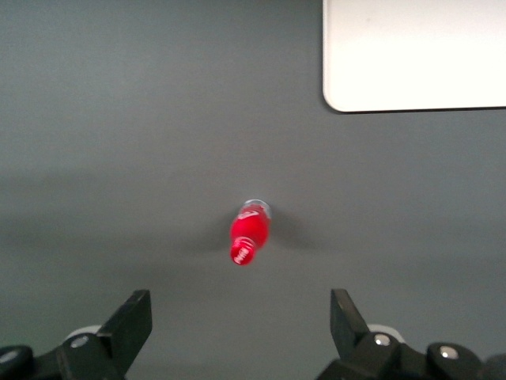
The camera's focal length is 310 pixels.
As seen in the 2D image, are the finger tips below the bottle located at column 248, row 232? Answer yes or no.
Yes
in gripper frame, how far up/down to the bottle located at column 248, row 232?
1.1 inches down
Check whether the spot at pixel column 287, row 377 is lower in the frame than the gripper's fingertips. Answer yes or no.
Yes
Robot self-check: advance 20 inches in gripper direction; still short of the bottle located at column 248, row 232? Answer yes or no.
No
